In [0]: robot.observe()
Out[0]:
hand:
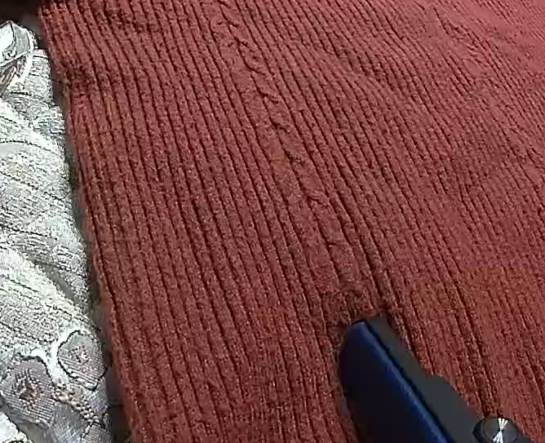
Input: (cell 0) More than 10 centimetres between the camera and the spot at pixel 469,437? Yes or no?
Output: No.
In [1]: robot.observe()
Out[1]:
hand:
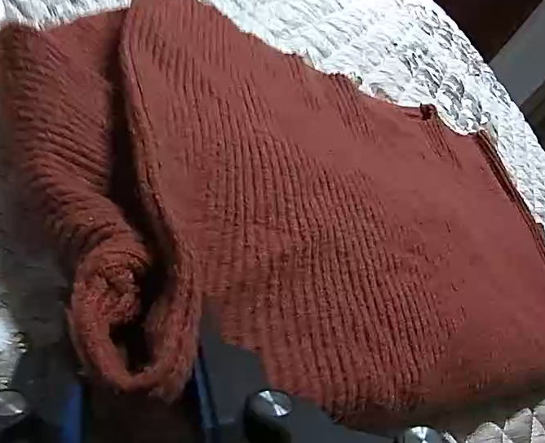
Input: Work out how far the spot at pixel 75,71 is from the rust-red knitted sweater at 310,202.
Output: 9.4 centimetres.
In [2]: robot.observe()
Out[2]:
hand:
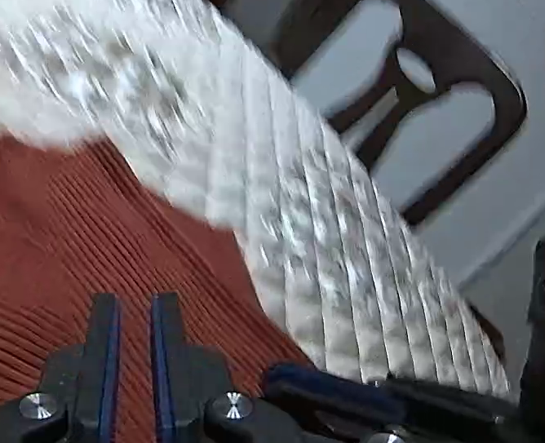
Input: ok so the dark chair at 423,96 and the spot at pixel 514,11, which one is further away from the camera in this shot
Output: The spot at pixel 514,11.
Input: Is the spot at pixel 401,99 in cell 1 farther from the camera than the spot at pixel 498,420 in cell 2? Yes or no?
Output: Yes.
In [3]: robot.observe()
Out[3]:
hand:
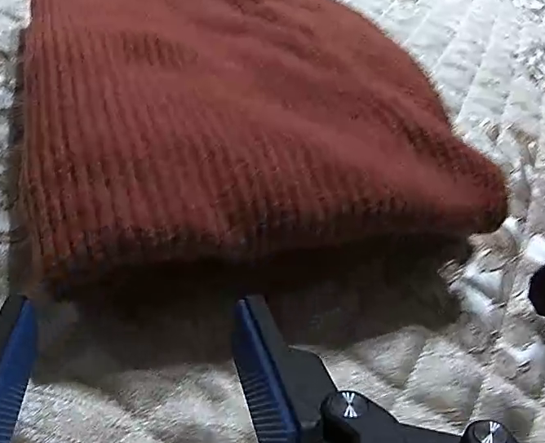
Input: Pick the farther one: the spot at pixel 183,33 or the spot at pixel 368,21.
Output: The spot at pixel 368,21.
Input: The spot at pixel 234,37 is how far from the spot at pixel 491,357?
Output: 17.2 centimetres.
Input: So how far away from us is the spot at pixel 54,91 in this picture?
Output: 15.6 centimetres.
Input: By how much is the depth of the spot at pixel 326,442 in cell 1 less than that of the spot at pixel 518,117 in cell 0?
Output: 11.0 centimetres.
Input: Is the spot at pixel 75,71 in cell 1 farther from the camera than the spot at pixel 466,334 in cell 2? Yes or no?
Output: No.
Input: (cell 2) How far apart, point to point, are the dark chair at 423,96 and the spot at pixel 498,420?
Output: 67.9 centimetres.
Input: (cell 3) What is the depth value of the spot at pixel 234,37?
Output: 21.2 centimetres.
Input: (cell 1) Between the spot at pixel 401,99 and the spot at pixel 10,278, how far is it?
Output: 32.5 centimetres.
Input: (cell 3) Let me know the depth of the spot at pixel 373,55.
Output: 21.9 centimetres.
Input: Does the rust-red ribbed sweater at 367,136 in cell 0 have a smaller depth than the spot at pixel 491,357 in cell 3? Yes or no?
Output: Yes.
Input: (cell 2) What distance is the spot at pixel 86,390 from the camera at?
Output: 8.1 centimetres.
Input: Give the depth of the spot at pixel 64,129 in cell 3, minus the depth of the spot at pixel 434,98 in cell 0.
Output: -3.1 centimetres.
